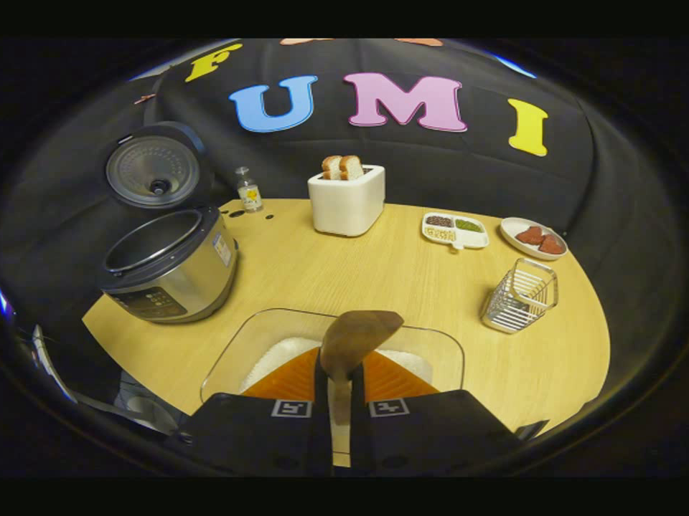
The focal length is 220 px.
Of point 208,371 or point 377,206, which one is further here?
point 377,206

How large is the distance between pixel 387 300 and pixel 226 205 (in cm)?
79.9

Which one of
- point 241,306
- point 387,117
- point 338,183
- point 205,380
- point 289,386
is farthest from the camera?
point 387,117

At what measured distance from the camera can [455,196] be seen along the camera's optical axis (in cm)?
63.7

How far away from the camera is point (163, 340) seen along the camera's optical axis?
0.839 ft

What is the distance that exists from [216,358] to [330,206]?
1.305 ft

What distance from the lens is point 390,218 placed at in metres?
0.57

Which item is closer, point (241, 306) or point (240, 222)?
point (241, 306)

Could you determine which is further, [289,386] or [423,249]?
[423,249]

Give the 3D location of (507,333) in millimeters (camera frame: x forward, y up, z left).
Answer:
(247, -129, -265)

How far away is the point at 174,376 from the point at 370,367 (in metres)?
0.33

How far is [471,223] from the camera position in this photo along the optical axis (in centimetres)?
52.3

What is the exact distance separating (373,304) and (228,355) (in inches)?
9.40

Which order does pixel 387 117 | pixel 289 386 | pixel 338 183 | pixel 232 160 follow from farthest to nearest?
1. pixel 232 160
2. pixel 387 117
3. pixel 338 183
4. pixel 289 386

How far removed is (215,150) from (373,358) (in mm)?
954

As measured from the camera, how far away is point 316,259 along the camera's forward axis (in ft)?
1.41

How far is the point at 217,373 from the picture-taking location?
220 millimetres

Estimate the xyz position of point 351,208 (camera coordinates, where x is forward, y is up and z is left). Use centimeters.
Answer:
(44.8, 11.8, -1.5)

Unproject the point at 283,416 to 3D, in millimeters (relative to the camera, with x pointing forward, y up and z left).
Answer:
(56, -66, 22)

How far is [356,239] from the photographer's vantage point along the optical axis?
486 millimetres

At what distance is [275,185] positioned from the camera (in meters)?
0.81

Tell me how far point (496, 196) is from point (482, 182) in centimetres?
8.0

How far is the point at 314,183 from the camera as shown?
0.44 metres
